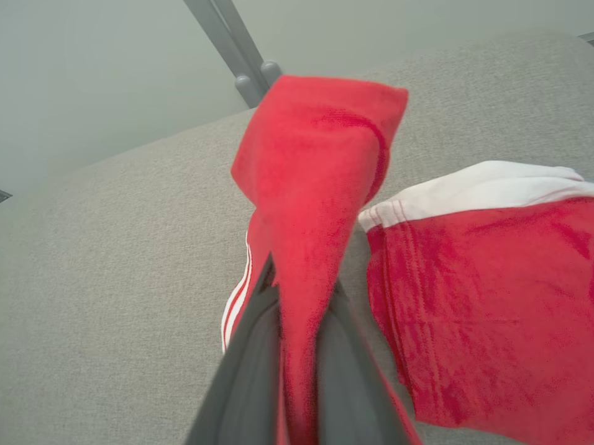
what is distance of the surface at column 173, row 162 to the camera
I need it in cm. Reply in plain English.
Relative to the camera, the surface at column 173, row 162 sits at a depth of 39.3 cm.
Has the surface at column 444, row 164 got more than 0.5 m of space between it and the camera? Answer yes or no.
no
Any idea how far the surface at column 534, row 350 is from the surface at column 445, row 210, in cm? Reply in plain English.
The distance separating the surface at column 534, row 350 and the surface at column 445, row 210 is roughly 8.8 cm.
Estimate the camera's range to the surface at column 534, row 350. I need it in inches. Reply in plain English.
Looking through the camera, the surface at column 534, row 350 is about 6.6 in away.
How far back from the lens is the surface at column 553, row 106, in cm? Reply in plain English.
The surface at column 553, row 106 is at a depth of 24.6 cm.
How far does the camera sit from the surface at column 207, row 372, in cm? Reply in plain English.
Relative to the camera, the surface at column 207, row 372 sits at a depth of 26.1 cm.
